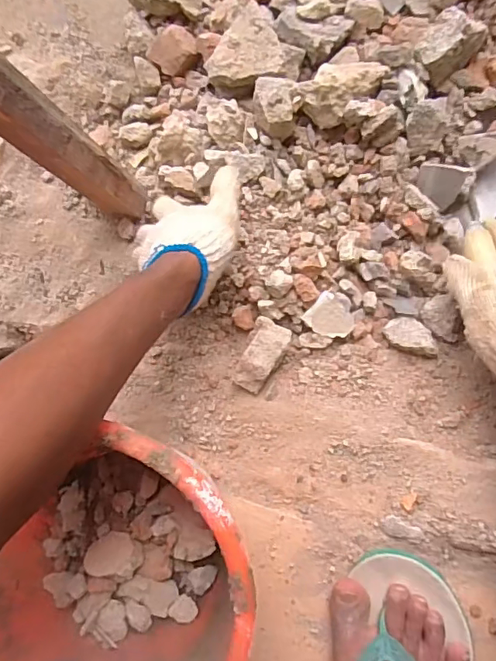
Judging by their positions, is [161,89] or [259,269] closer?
[259,269]

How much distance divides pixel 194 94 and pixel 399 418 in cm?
41.7

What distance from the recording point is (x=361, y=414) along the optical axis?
0.477 m

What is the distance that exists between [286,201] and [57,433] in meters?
0.342

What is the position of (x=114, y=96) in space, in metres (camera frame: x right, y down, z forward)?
(-0.155, -0.271, 0.581)

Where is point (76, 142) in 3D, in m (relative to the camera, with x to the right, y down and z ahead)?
(-0.151, -0.165, 0.440)

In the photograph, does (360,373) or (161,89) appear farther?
(161,89)

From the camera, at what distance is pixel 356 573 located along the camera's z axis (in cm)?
46.0

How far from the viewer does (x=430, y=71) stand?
0.490 metres

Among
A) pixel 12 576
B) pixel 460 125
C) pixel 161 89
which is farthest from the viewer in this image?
pixel 161 89

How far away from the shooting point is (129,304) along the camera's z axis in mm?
324

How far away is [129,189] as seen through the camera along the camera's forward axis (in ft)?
1.749

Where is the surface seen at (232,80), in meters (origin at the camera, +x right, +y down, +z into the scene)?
(-0.017, -0.264, 0.532)

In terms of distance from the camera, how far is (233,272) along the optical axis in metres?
0.505

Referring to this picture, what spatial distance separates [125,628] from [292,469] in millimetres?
202

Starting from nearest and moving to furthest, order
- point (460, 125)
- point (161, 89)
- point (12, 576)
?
1. point (12, 576)
2. point (460, 125)
3. point (161, 89)

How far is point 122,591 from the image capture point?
17.99 inches

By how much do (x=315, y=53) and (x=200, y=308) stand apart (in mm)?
299

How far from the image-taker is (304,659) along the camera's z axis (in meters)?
0.470

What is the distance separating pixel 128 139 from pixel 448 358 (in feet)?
1.381

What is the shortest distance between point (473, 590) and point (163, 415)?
12.49 inches

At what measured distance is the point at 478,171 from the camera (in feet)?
1.648
